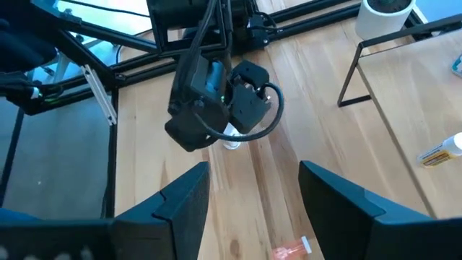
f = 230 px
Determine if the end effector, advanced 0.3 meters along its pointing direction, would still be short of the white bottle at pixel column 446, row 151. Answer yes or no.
no
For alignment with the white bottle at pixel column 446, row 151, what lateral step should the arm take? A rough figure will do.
Around 0.20 meters right.
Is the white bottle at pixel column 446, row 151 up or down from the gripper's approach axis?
Shift down.
